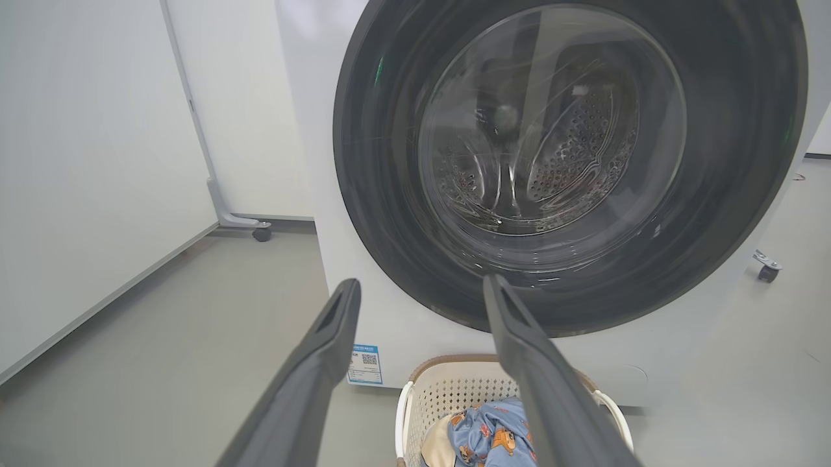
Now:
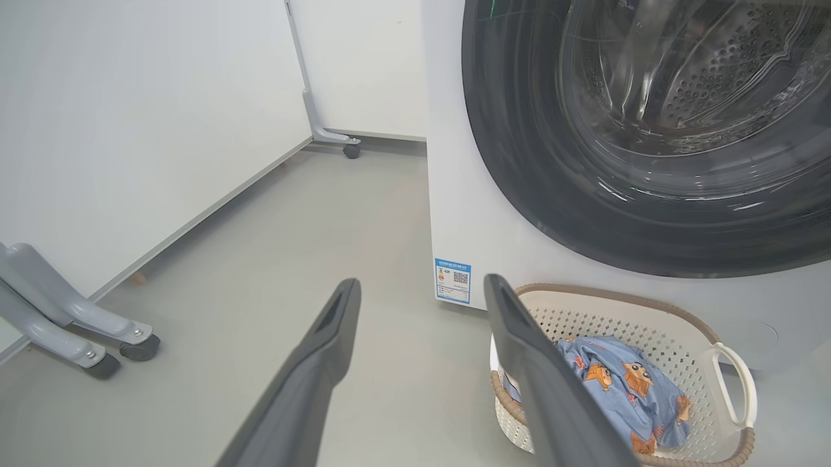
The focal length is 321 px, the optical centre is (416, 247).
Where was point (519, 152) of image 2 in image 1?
[399, 243]
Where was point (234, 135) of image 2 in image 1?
[124, 228]
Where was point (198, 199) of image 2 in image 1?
[76, 301]
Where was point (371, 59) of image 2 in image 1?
[277, 150]
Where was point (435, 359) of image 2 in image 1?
[351, 453]
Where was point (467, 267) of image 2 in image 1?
[374, 348]
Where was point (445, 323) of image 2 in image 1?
[360, 410]
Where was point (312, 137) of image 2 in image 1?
[218, 223]
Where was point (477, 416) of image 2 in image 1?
out of view
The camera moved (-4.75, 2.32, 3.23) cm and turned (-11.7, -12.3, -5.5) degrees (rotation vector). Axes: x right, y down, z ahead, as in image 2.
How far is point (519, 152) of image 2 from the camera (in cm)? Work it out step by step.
Match in image 1: (399, 243)
Lens distortion: small
Corrected for the turn = (399, 243) rotated by (11.7, 12.3, 5.5) degrees = (473, 177)
Shift in x = 473 - 519 = -46 px
Pixels from centre = 473 - 416 = 57 px
Depth = (focal length · move right - pixels from centre · move ahead) / shift = (321 · (-4.75) - 57 · 3.23) / (-46) = (-1524.75 - 184.11) / (-46) = -1708.86 / (-46) = 37.1 cm
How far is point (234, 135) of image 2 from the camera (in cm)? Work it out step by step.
Match in image 1: (124, 228)
Lens distortion: too large to triangulate
Depth by eye ≈ 89.2 cm
